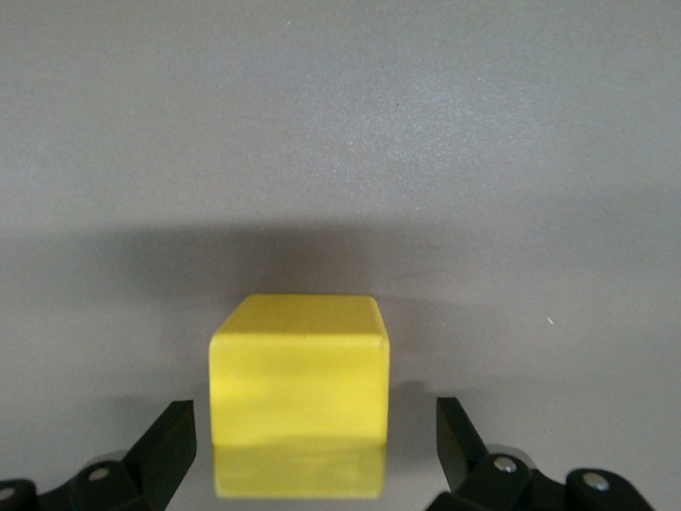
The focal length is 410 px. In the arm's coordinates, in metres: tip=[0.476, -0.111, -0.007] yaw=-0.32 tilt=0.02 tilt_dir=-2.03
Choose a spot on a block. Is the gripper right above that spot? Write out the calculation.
Block: pixel (299, 410)
Spot straight below the gripper: (316, 407)
Offset right in the image: about -0.002 m
Offset up in the image: about 0.022 m
Image right, in the arm's axes = (cos(yaw), sin(yaw)) = (cos(-0.32), sin(-0.32)) = (0.949, -0.315)
Image up, in the arm's axes = (-sin(yaw), cos(yaw)) = (0.315, 0.949)
Move = offset right * image right + offset up * image up = -0.002 * (0.949, -0.315) + 0.022 * (0.315, 0.949) = (0.005, 0.022) m
Goal = tip + move = (0.476, -0.111) + (0.005, 0.022) = (0.481, -0.089) m
Length of the move = sqrt(0.005^2 + 0.022^2) = 0.023 m
Lined up (within 0.02 m)? 0.023 >= 0.02, so no
